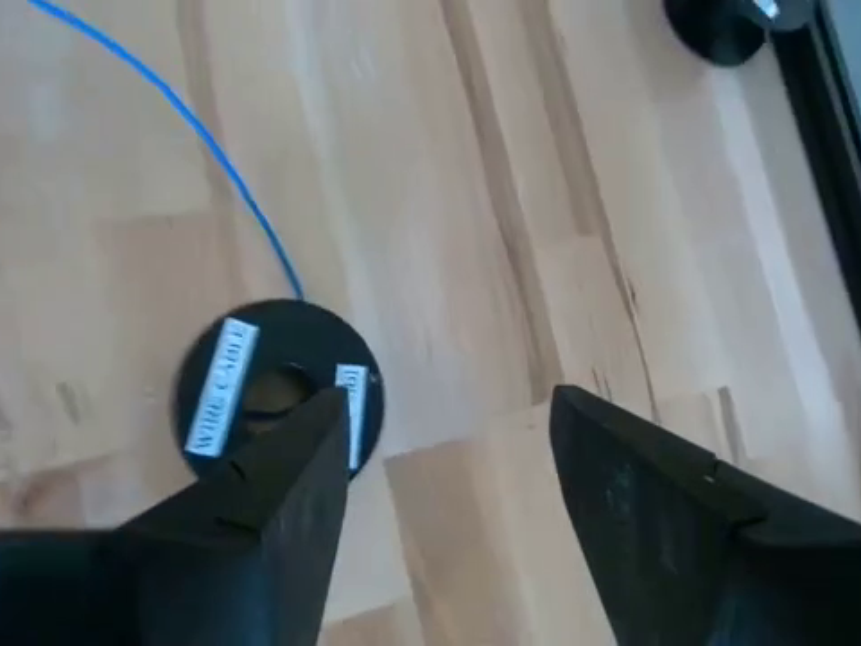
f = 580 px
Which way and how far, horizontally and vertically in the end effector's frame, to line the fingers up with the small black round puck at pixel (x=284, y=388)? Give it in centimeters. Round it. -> Left 5 cm; down 4 cm.
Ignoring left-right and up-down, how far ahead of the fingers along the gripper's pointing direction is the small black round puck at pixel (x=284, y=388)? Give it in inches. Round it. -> ~3 in.
